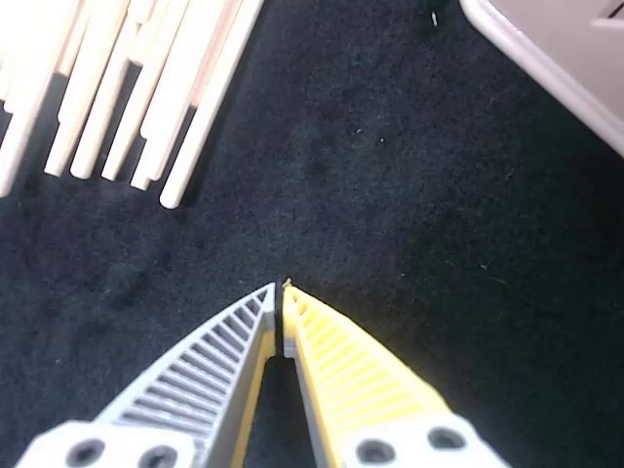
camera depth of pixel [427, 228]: 14 centimeters
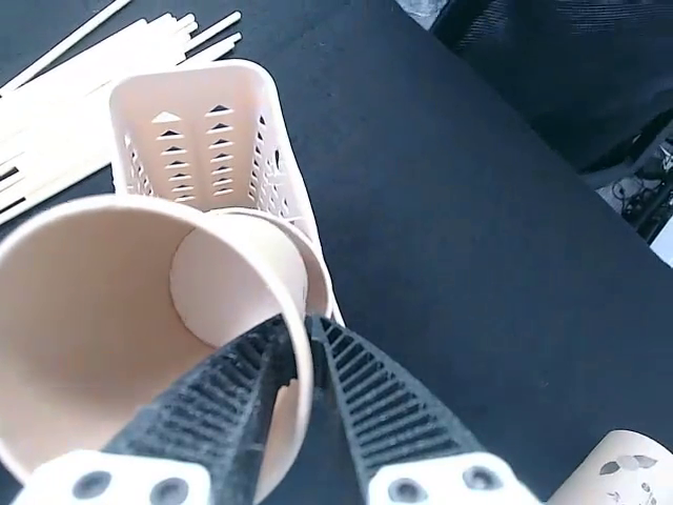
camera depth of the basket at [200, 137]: 26 centimeters
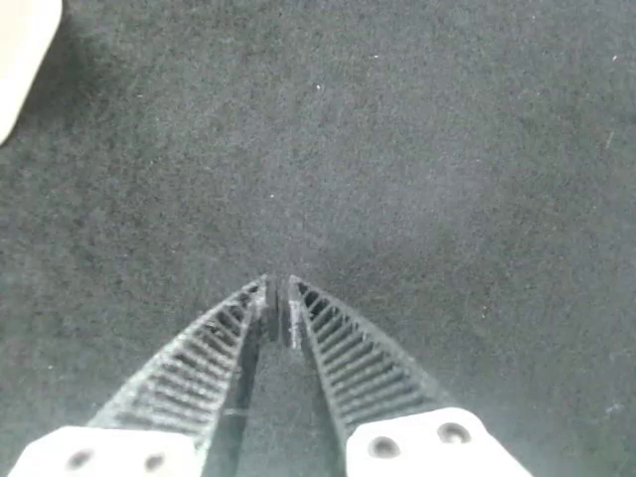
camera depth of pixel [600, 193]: 18 centimeters
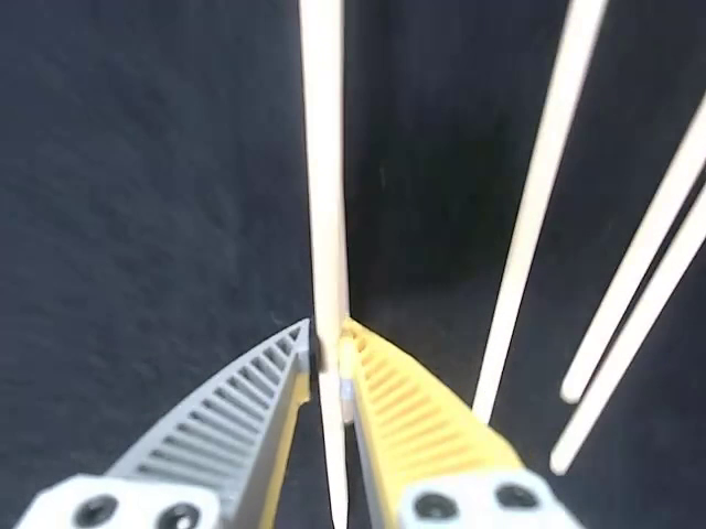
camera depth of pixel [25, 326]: 13 centimeters
